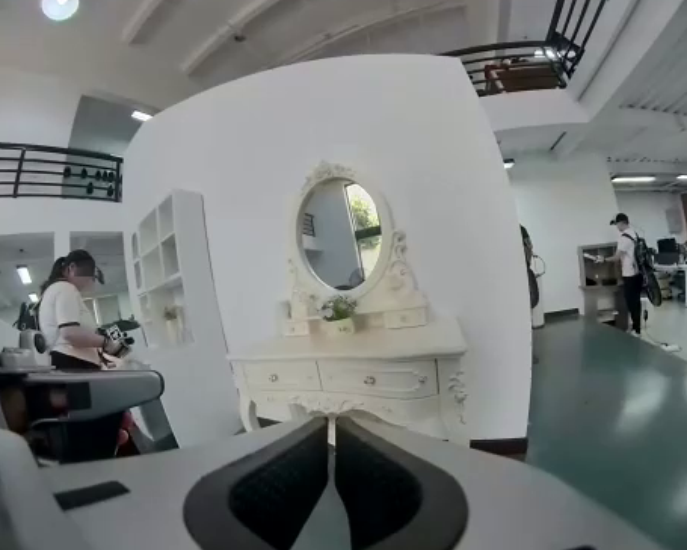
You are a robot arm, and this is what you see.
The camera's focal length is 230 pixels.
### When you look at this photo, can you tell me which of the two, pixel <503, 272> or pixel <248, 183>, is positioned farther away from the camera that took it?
It would be pixel <248, 183>.

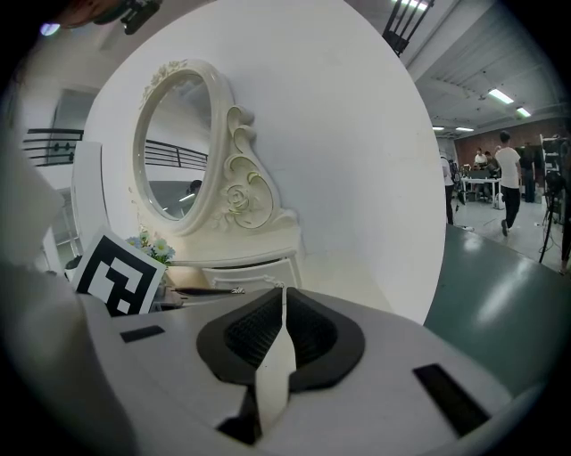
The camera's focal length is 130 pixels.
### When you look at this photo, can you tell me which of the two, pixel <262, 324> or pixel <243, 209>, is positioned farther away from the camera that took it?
It would be pixel <243, 209>.

